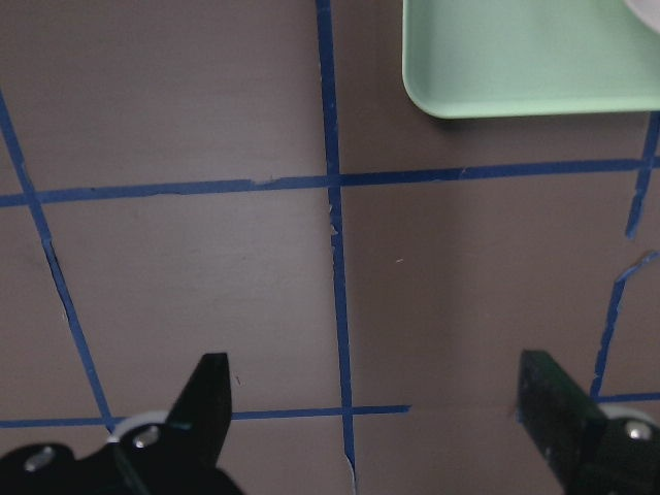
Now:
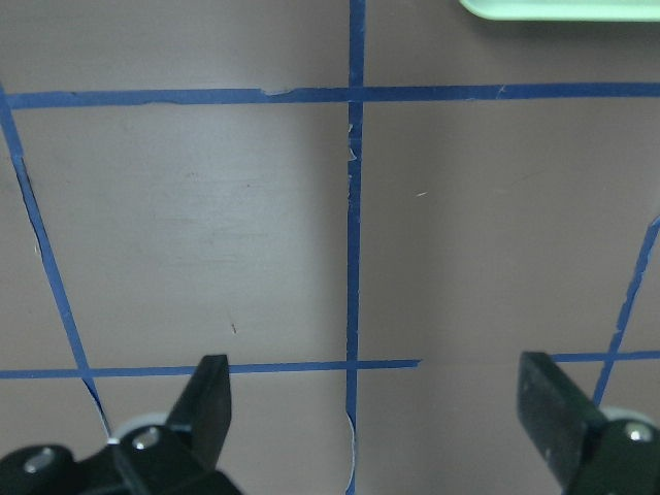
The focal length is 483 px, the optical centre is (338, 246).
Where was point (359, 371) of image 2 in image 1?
[354, 417]
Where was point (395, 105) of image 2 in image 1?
[369, 188]
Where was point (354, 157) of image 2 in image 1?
[335, 232]
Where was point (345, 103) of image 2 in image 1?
[325, 188]
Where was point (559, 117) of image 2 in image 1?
[518, 191]
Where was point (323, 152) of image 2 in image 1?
[308, 228]
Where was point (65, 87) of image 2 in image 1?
[85, 184]
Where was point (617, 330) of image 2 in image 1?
[596, 375]
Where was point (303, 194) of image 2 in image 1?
[293, 264]
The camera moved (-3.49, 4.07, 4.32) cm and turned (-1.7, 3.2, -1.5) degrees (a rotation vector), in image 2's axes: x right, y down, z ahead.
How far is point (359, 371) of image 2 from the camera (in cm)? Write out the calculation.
In image 1: (354, 417)
Lens distortion: small
With the camera's turn undone = (354, 417) rotated by (1.7, -3.2, 1.5) degrees = (323, 401)
Parallax in x = 323 − 359 = -36 px
Pixels from centre = 323 − 338 = -15 px
Depth = (focal length × move right − pixels from centre × move ahead) ÷ parallax = (483 × (-3.49) − (-15) × 4.32) ÷ (-36) = (-1685.67 − (-64.8)) ÷ (-36) = -1620.87 ÷ (-36) = 45.0 cm
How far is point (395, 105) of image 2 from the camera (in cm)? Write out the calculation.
In image 1: (369, 188)
Lens distortion: small
With the camera's turn undone = (369, 188) rotated by (1.7, -3.2, 1.5) degrees = (344, 174)
Parallax in y = 174 − 105 = 69 px
Pixels from centre = 174 − 246 = -72 px
Depth = (focal length × move down − pixels from centre × move ahead) ÷ parallax = (483 × 4.07 − (-72) × 4.32) ÷ 69 = (1965.81 − (-311.04)) ÷ 69 = 2276.85 ÷ 69 = 33.0 cm
